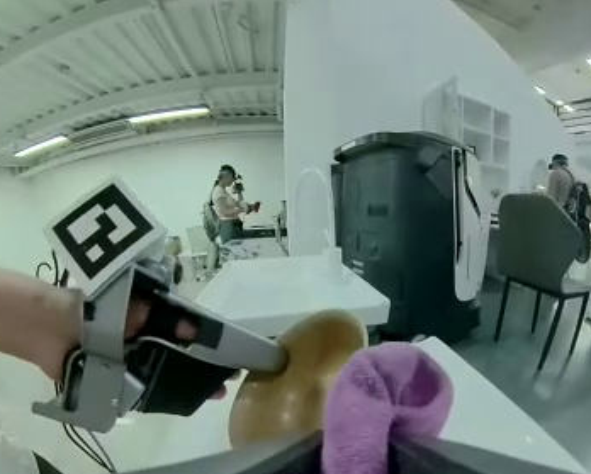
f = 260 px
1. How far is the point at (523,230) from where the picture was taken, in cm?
82.2 centimetres from the camera.
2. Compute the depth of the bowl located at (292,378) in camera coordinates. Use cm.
Close to 17.9 centimetres.
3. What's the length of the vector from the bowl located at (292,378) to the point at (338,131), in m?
1.691 metres or so.
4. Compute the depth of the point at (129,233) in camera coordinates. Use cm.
The depth is 15.8 centimetres.
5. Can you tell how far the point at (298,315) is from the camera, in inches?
19.5 inches from the camera.
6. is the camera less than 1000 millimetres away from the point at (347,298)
yes
